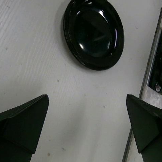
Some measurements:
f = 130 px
The gap from the gripper tips to the glossy black round plate @ (93, 33) is around 6.2 inches.
